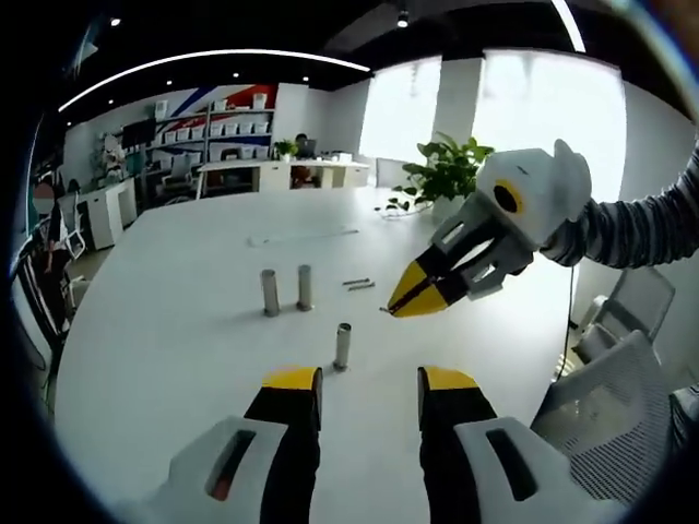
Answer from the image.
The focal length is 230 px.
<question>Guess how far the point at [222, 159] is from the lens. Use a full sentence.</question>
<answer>The distance between the lens and the point at [222, 159] is 367.0 cm.</answer>
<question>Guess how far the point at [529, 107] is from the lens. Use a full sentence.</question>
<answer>The distance between the lens and the point at [529, 107] is 156.6 cm.</answer>
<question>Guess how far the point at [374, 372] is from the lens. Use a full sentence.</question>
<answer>The distance between the lens and the point at [374, 372] is 24.5 cm.</answer>
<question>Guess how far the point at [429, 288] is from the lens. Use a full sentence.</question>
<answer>The distance between the lens and the point at [429, 288] is 18.6 cm.</answer>
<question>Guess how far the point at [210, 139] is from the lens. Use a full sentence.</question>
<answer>The distance between the lens and the point at [210, 139] is 331.3 cm.</answer>
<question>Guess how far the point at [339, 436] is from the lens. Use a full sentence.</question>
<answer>The distance between the lens and the point at [339, 436] is 17.1 cm.</answer>
